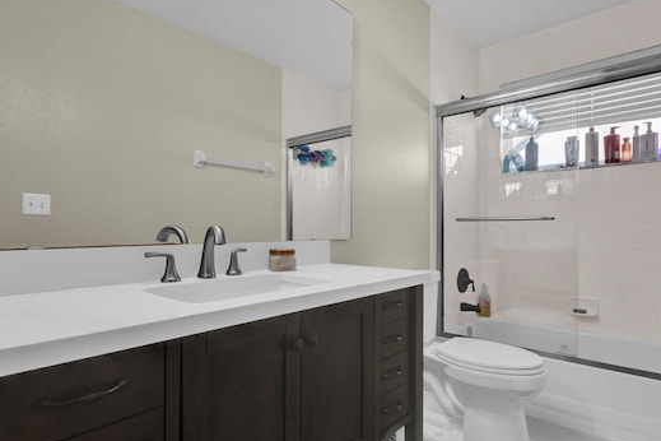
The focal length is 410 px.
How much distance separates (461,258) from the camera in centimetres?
271

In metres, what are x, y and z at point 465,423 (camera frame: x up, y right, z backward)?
(-0.94, 0.63, -1.83)

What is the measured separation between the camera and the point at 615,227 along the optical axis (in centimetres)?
247

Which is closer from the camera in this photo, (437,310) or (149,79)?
(149,79)

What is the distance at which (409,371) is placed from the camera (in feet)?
4.58

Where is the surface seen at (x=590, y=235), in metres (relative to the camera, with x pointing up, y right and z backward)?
(-0.10, 1.68, -2.55)

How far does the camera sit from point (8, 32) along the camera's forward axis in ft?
3.33

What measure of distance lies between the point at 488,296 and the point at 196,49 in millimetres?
2313

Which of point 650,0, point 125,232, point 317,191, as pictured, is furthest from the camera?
point 650,0

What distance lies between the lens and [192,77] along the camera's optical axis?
138 centimetres

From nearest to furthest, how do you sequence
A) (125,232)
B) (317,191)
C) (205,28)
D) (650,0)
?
1. (125,232)
2. (205,28)
3. (317,191)
4. (650,0)

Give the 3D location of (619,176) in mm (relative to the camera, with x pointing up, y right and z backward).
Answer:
(275, 1813, -2474)

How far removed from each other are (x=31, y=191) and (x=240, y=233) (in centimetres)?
63

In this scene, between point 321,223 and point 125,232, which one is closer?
point 125,232

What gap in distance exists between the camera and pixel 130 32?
124cm

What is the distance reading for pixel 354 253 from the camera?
2017 millimetres

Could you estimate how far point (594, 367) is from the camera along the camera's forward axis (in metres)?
1.93

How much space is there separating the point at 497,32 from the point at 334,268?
2268 millimetres

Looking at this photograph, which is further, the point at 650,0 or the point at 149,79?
the point at 650,0

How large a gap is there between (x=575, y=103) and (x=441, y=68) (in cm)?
93

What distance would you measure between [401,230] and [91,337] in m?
1.85

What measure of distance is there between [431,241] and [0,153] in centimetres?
213

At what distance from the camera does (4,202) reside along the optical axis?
1.01m
